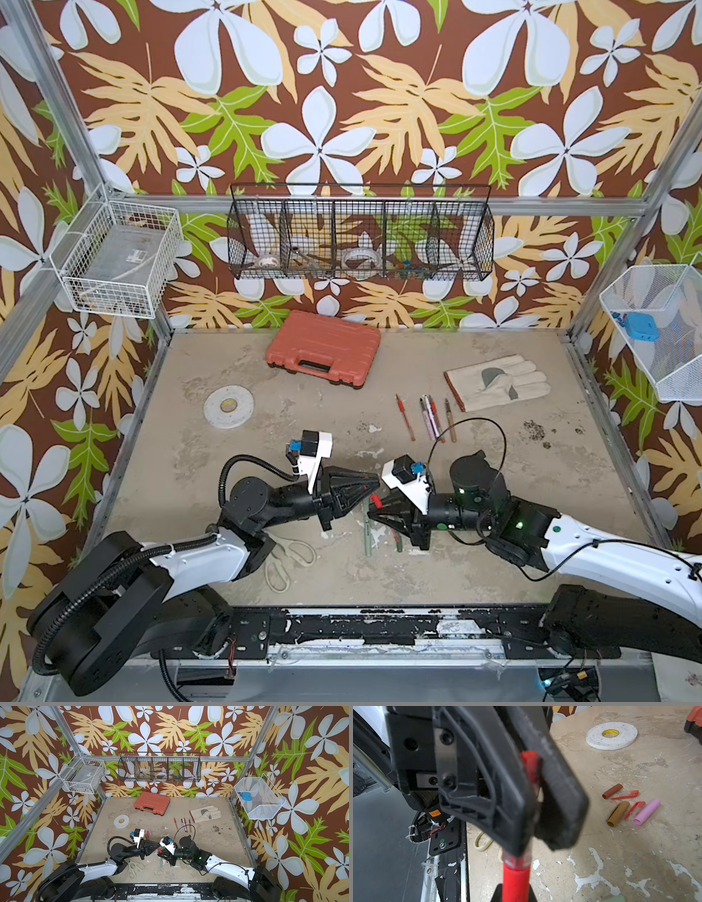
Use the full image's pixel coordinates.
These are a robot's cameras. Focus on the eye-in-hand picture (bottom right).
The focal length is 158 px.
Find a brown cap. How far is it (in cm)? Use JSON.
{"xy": [612, 791], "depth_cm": 31.8}
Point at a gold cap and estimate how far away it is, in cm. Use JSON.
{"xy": [618, 813], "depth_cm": 28.3}
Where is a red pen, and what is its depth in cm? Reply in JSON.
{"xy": [515, 882], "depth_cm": 5.6}
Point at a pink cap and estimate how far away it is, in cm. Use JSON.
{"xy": [647, 811], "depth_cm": 26.6}
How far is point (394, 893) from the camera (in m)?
0.312
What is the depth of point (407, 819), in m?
0.446
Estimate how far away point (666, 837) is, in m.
0.247
